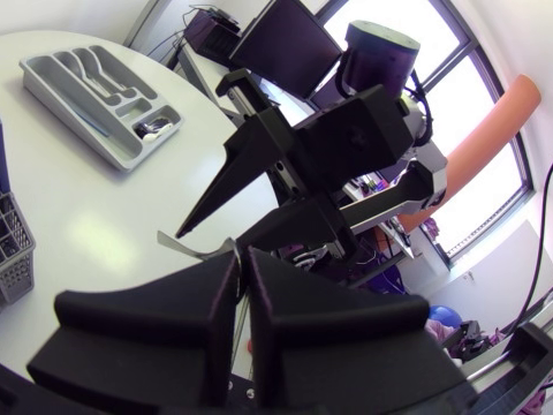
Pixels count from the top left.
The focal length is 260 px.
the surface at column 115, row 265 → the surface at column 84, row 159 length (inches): 8.0
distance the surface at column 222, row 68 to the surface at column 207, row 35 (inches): 8.7
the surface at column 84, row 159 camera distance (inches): 14.2
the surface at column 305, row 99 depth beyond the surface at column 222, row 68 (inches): 14.0
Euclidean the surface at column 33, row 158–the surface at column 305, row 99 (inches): 62.0
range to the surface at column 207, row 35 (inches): 41.4
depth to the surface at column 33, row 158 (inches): 10.9
